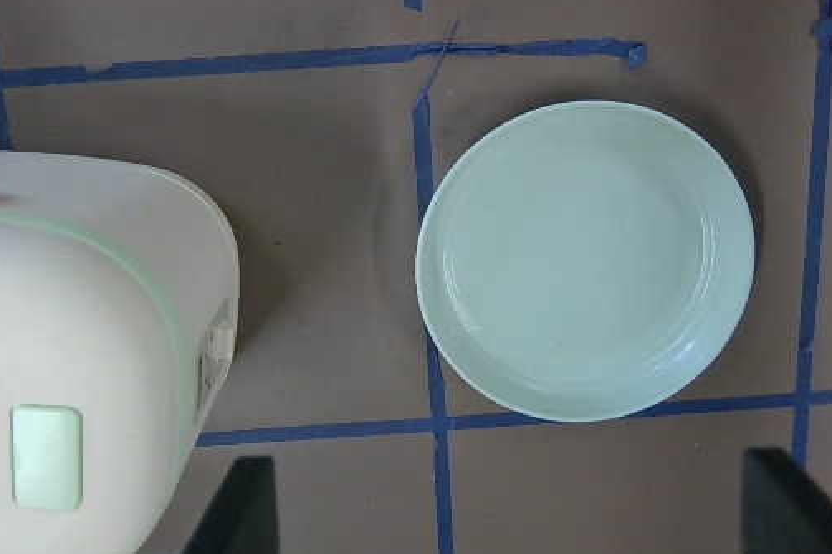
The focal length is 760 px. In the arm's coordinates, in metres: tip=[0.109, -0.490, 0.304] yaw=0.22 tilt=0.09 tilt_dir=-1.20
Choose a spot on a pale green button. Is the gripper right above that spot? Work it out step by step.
Pale green button: pixel (48, 432)
Where the gripper would land: (462, 200)
Gap right in the image ≈ -0.163 m
Gap up in the image ≈ -0.054 m
Image right, in the arm's axes = (cos(yaw), sin(yaw)) = (cos(0.22), sin(0.22)) = (0.976, 0.218)
Image up, in the arm's axes = (-sin(yaw), cos(yaw)) = (-0.218, 0.976)
Move = gap right · image right + gap up · image up = -0.163 · (0.976, 0.218) + (-0.054) · (-0.218, 0.976) = (-0.147, -0.088) m
New position = tip + move = (0.109, -0.490) + (-0.147, -0.088) = (-0.038, -0.578) m
Length of the move = √((-0.147)² + (-0.088)²) = 0.171 m
Lined up (within 0.02 m)? 0.171 ≥ 0.02, so no
